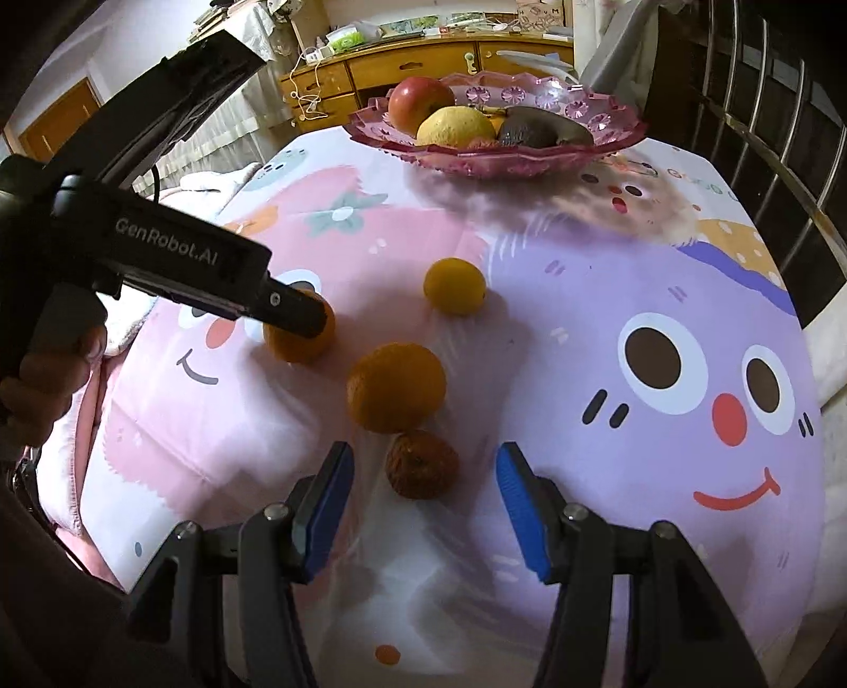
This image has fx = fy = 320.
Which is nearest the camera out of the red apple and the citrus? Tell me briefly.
Should be the citrus.
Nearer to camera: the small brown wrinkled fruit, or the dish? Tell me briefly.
The small brown wrinkled fruit is closest.
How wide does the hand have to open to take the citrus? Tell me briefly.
About 3.5cm across.
